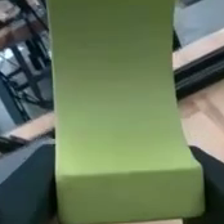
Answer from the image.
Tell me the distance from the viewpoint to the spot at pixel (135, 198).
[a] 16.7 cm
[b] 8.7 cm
[b]
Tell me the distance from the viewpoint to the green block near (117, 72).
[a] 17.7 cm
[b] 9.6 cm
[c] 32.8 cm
[b]
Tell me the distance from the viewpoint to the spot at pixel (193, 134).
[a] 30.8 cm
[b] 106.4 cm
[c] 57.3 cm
[c]
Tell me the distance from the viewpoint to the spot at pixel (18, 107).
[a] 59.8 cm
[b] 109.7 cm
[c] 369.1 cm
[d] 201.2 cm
[d]
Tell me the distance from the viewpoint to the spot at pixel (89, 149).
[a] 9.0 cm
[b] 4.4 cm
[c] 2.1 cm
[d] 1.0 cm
[a]
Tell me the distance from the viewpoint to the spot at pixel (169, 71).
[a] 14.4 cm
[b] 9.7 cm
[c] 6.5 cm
[b]
